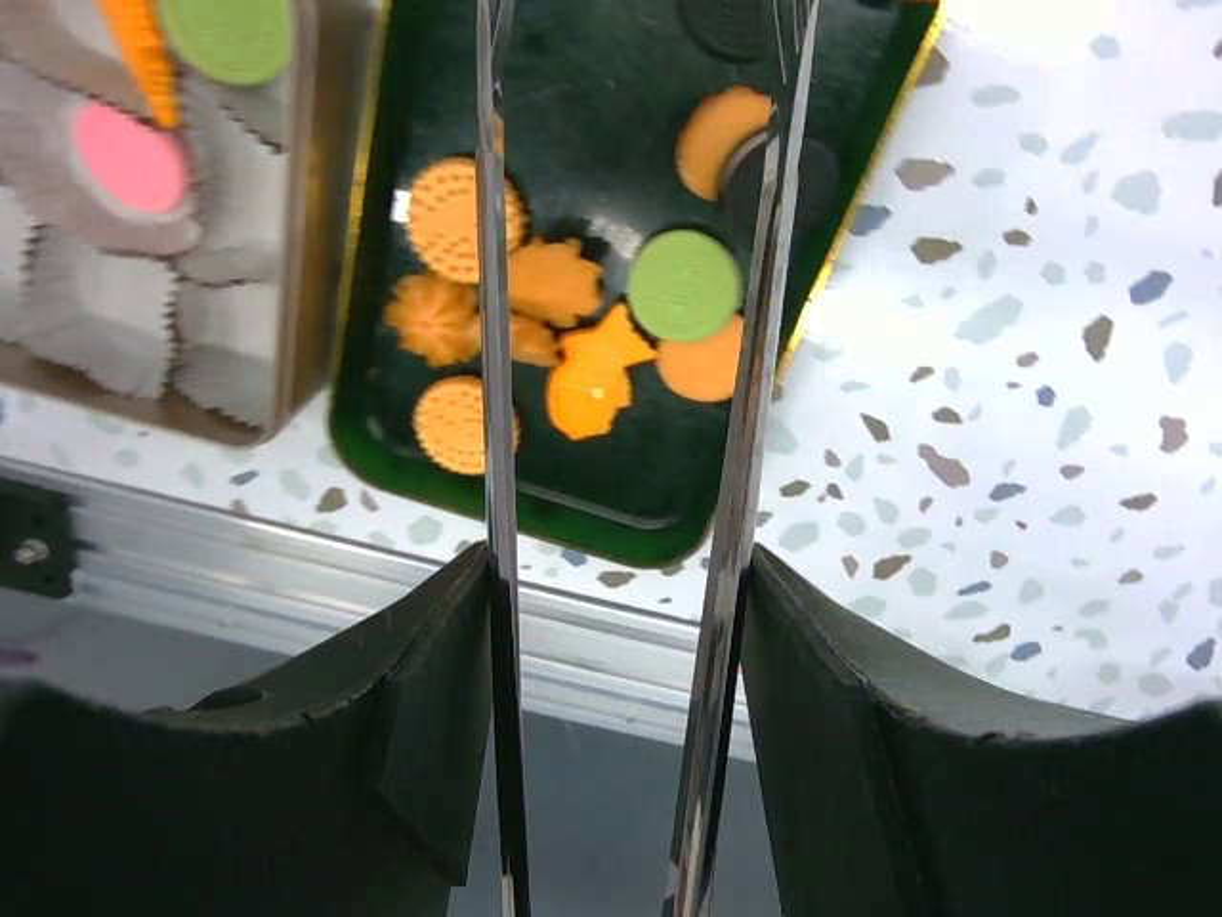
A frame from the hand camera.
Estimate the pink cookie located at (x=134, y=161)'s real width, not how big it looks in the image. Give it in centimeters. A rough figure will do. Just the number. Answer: 5
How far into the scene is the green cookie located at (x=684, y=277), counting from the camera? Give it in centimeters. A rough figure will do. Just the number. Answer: 30
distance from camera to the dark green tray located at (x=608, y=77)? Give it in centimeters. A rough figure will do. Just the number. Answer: 28
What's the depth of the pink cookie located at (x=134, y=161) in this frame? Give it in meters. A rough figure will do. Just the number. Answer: 0.29
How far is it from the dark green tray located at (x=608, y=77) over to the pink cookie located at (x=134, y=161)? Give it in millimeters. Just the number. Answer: 191
